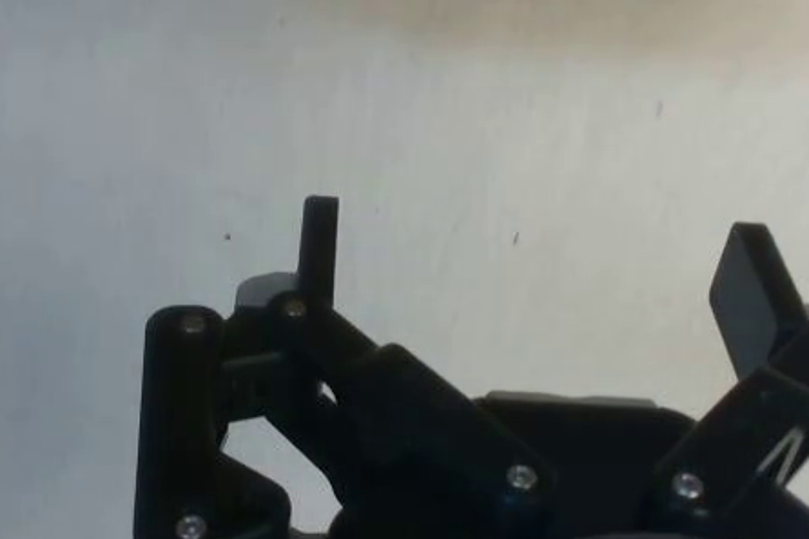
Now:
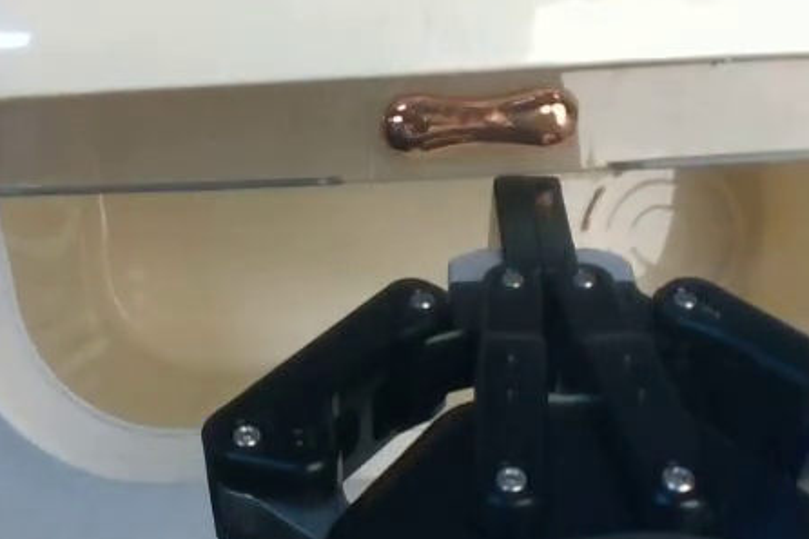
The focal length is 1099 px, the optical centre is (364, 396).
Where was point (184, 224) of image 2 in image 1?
out of view
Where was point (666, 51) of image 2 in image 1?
out of view
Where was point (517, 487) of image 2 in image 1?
moved
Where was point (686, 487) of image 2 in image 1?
moved
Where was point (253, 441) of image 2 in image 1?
moved
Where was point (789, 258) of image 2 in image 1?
out of view
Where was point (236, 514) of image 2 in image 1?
moved
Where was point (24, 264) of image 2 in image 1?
out of view
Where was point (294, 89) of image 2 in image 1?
out of view
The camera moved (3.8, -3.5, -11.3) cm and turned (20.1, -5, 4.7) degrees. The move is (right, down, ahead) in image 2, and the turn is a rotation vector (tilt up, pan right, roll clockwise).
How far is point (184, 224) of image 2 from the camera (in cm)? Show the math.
Same point in image 1: out of view, so can't triangulate
Depth: about 52.5 cm
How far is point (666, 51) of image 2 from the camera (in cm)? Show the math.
Same point in image 1: out of view, so can't triangulate
Depth: about 24.6 cm
